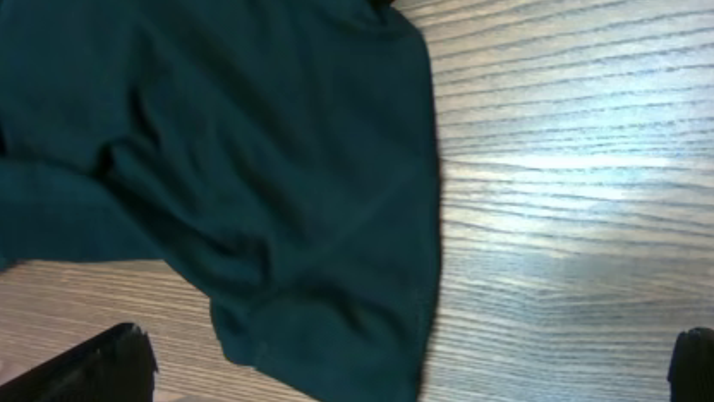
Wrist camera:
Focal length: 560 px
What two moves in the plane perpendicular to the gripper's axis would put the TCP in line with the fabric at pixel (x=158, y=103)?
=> 17.9 centimetres to the left, 6.0 centimetres down
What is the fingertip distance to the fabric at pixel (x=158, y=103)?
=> approx 35.0 centimetres
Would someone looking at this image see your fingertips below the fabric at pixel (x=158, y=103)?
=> yes
